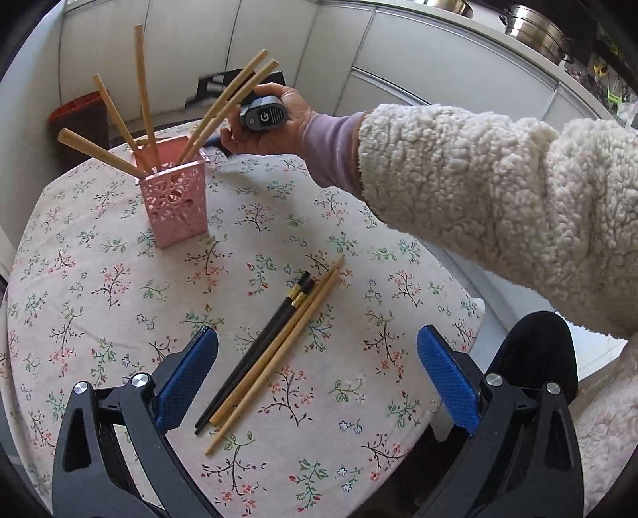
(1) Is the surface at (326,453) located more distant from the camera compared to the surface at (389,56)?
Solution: No.
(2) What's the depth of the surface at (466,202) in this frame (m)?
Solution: ~0.137m.
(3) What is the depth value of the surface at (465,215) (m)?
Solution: ~0.142m.
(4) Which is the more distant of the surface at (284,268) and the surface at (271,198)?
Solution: The surface at (271,198).
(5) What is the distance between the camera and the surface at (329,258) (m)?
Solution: ~0.307m.
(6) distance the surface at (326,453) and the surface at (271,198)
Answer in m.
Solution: ~0.326m.
